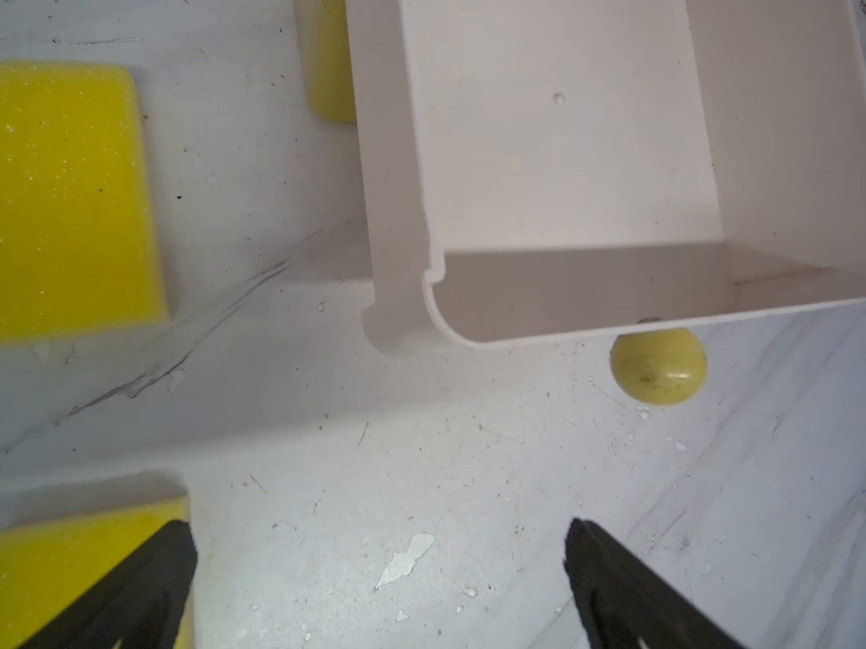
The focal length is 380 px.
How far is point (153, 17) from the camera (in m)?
0.205
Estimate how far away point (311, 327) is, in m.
0.205
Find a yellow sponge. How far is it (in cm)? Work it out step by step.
Location: (48, 196)
Endpoints: (37, 61), (65, 337)
Size in the image = sqrt((65 - 37)**2 + (337 - 61)**2) = 277 px
Real size ~ 11.6 cm
Depth = focal length * real size / size in the image = 380 * 11.6 / 277 = 15.9 cm
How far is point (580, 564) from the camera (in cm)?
9.0
